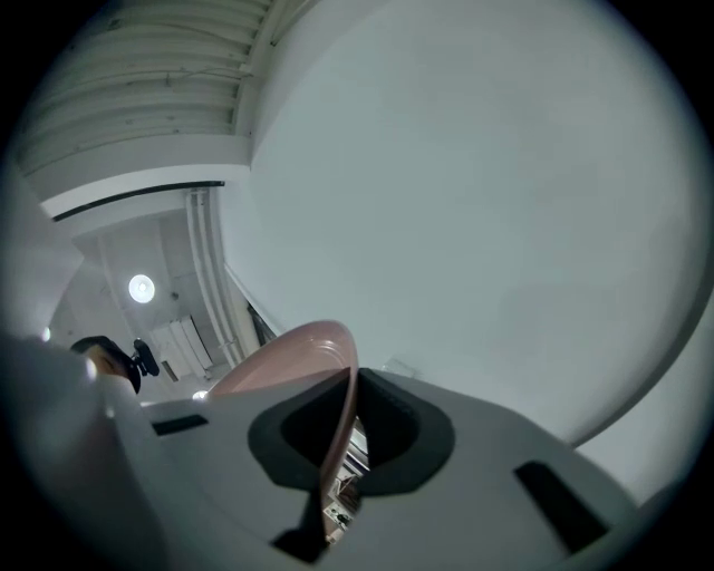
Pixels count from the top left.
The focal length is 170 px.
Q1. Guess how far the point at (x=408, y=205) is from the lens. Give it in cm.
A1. About 33.9 centimeters.

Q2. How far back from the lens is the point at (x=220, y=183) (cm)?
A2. The point at (x=220, y=183) sits about 149.8 centimeters away.

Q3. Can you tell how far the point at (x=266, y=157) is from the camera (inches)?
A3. It's 27.2 inches away.

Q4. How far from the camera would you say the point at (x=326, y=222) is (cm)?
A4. It's roughly 52.3 centimeters from the lens.

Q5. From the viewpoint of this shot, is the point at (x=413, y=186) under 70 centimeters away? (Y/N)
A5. Y

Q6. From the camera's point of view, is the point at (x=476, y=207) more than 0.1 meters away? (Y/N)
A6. Y

